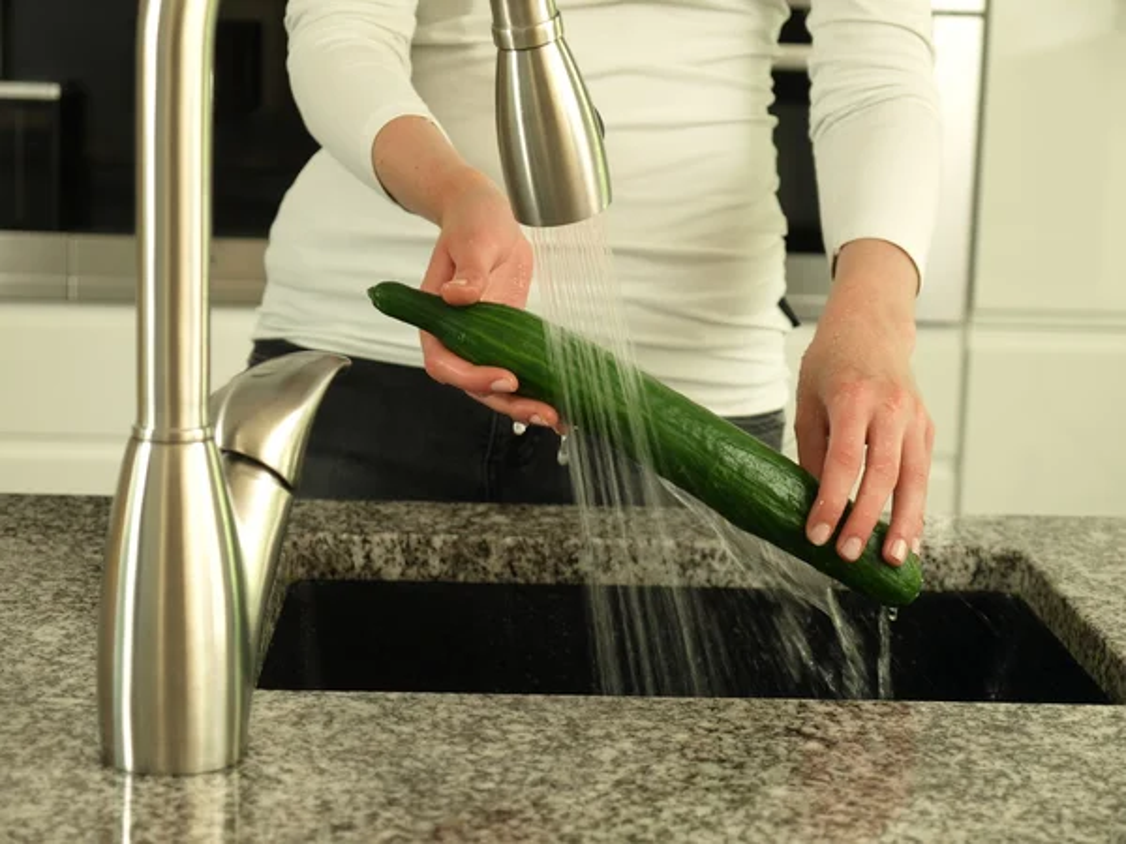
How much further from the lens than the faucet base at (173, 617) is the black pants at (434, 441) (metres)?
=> About 0.64 meters
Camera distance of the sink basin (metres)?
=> About 1.48 meters
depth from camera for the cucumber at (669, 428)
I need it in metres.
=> About 1.32 meters
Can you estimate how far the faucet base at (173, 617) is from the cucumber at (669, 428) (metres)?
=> About 0.33 meters
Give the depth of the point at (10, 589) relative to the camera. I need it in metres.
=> About 1.37 meters
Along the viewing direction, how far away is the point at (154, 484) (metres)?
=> About 1.09 meters
